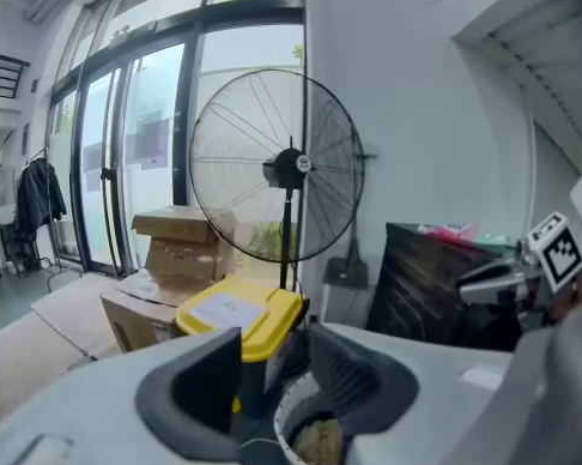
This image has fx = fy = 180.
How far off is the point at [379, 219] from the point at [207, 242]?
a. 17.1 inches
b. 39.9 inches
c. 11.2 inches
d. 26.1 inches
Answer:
b.
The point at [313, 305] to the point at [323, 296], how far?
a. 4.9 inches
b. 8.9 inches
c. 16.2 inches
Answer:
b.
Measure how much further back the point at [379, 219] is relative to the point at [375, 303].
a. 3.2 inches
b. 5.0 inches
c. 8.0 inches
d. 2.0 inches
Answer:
c.
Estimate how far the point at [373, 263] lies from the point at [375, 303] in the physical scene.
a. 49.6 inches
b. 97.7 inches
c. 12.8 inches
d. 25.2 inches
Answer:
c.
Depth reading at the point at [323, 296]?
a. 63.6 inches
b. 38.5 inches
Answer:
b.
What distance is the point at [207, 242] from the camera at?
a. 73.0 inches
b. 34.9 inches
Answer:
b.
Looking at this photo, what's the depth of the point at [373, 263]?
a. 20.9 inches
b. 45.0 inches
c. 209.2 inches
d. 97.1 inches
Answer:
b.
